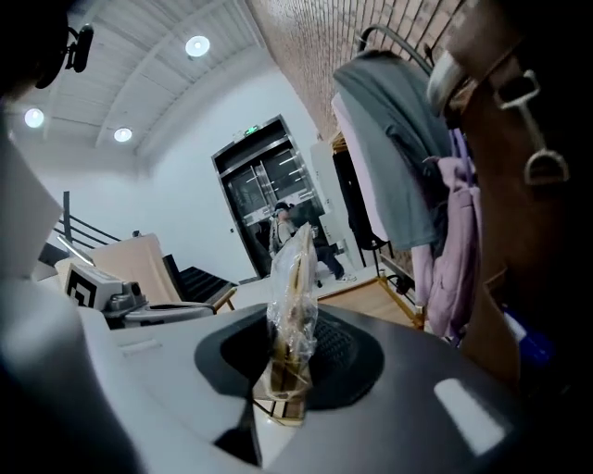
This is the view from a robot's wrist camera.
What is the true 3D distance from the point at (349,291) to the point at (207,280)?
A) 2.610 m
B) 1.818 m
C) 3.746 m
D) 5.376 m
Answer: C)
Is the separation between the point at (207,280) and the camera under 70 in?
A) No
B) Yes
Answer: A)
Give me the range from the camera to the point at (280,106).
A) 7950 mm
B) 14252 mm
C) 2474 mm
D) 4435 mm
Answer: C)
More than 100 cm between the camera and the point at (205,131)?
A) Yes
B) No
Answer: A)
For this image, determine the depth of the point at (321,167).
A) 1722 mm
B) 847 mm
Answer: A)
